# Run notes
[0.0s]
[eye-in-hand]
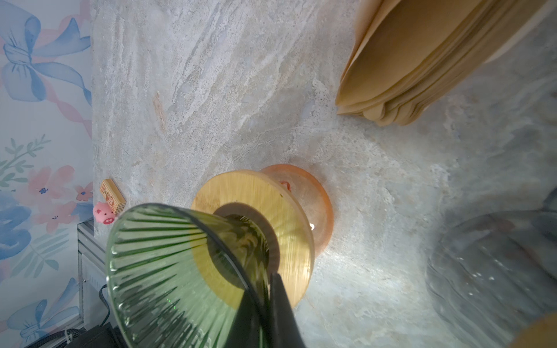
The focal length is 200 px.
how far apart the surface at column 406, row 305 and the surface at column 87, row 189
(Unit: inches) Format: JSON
{"result_in": 26}
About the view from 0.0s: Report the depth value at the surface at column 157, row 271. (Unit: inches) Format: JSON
{"result_in": 5}
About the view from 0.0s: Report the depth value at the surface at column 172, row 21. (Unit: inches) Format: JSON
{"result_in": 11}
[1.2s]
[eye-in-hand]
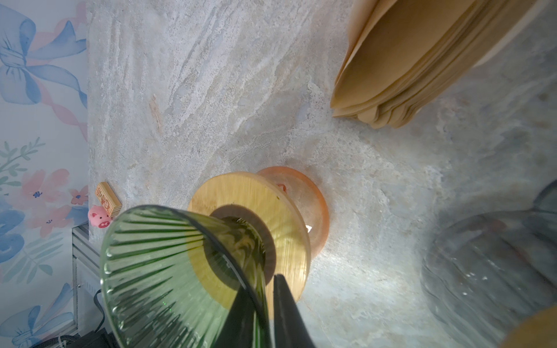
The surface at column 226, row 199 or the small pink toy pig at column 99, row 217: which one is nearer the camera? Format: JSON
{"result": "surface at column 226, row 199"}
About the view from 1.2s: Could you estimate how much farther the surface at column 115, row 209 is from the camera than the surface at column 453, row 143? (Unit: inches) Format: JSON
{"result_in": 8}
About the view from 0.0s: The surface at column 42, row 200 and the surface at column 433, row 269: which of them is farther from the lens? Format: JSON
{"result": "surface at column 42, row 200"}
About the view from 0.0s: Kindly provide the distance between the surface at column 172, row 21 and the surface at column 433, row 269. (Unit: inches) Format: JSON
{"result_in": 15}
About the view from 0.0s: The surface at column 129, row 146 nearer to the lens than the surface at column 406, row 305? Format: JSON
{"result": false}
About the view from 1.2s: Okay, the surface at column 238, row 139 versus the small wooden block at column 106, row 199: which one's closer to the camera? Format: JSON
{"result": "surface at column 238, row 139"}
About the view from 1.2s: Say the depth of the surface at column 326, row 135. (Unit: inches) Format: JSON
{"result_in": 8}
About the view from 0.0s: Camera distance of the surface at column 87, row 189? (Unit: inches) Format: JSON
{"result_in": 19}
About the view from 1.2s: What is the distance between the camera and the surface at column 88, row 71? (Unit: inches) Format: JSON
{"result_in": 15}
